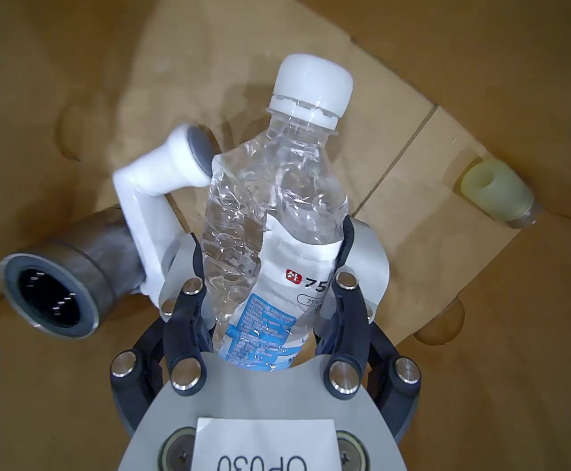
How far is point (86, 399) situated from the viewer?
0.108 m

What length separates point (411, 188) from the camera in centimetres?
13.0

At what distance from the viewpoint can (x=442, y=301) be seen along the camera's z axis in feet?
0.533

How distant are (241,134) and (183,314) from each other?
0.099 m

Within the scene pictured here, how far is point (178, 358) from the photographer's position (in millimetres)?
62

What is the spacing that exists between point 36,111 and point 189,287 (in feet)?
0.476

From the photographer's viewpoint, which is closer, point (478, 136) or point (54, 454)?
point (54, 454)

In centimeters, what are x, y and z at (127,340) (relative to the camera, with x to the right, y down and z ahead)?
(-9.3, 7.2, 14.2)

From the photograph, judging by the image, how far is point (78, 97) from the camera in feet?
0.383

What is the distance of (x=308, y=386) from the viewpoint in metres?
0.056

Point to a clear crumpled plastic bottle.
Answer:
(267, 210)

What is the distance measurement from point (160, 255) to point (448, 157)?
0.588ft

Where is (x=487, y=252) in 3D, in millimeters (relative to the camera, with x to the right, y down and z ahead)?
(163, 15, 144)

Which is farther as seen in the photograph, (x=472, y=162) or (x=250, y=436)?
(x=472, y=162)

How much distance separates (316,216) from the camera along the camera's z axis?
0.080m

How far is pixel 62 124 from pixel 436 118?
219 mm

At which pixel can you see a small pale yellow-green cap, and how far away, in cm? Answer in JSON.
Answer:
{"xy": [494, 189], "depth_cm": 11.1}

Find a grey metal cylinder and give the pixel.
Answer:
[62,286]

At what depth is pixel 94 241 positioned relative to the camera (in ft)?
0.335

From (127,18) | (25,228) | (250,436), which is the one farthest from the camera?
(25,228)
